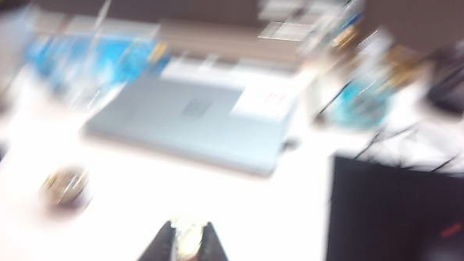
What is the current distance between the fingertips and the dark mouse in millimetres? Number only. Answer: 378
